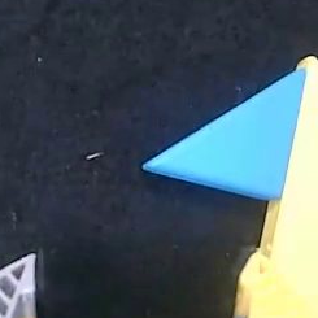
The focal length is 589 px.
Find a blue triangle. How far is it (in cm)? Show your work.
Location: (231, 144)
Endpoints: (222, 116), (273, 198)
Apparent size = √((273 - 222)² + (198 - 116)²) = 97 px
Actual size ≈ 2.4 cm
Depth = focal length · actual size / apparent size = 589 · 2.4 / 97 = 14.6 cm
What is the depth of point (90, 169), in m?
0.145
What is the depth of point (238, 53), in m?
0.151
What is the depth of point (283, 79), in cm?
15.0
